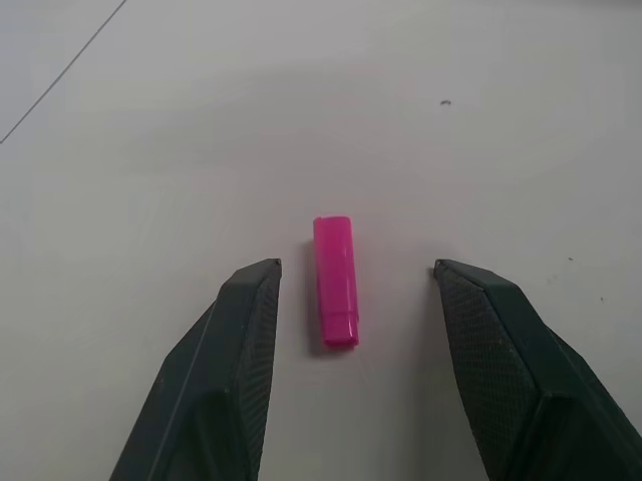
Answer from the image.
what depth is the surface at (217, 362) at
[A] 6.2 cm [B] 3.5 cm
[A]
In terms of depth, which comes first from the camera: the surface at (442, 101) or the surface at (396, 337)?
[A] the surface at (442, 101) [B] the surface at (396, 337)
[B]
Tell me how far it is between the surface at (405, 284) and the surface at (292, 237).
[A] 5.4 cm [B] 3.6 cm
[B]
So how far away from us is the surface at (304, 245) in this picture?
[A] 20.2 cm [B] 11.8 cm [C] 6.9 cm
[B]
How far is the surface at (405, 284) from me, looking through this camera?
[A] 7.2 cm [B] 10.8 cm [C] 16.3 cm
[B]
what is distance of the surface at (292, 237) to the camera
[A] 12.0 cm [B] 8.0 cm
[A]
